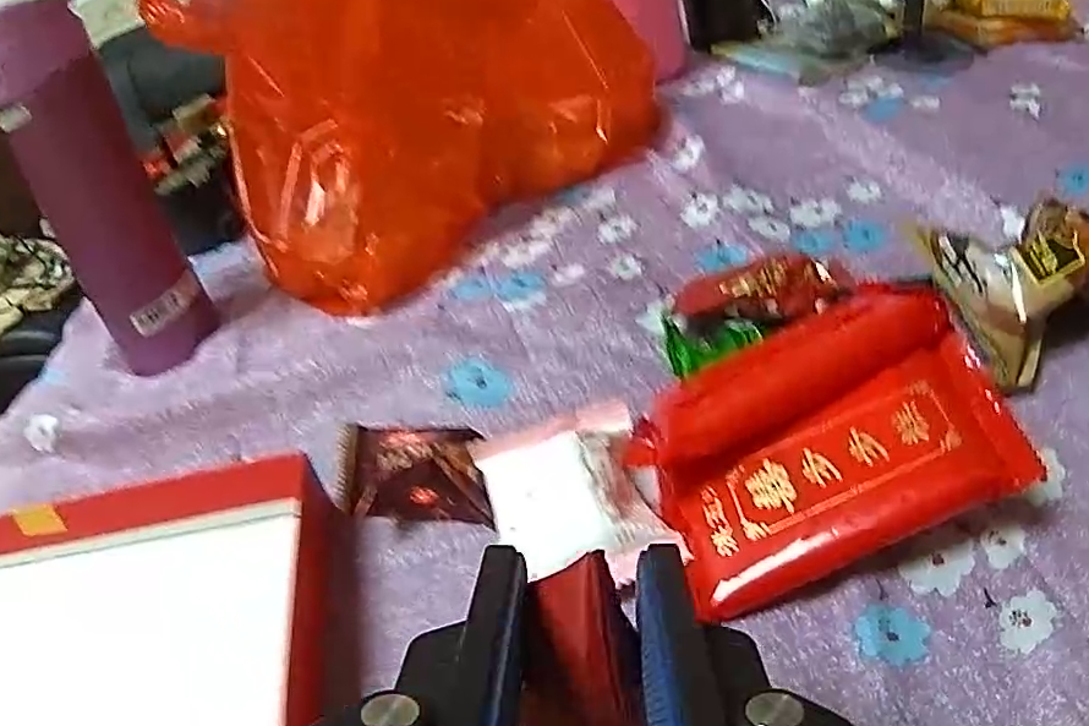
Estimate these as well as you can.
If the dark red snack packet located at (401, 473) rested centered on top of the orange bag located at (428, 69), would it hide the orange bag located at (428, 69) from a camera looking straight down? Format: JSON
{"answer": "no"}
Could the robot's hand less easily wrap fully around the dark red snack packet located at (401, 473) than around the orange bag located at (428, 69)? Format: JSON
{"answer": "no"}
